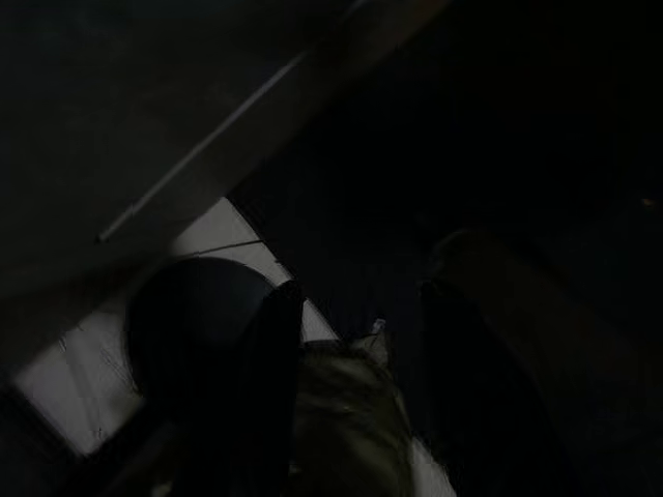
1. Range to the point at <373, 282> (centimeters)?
About 73.7 cm from the camera.
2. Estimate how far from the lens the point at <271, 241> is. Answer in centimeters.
76.2 cm, roughly.
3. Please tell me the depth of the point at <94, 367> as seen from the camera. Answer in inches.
Approximately 30.8 in.
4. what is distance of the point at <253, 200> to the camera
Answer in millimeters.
Roughly 740 mm.
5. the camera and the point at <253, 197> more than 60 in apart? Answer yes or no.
no
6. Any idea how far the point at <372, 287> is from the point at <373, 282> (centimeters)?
Around 0.9 cm.
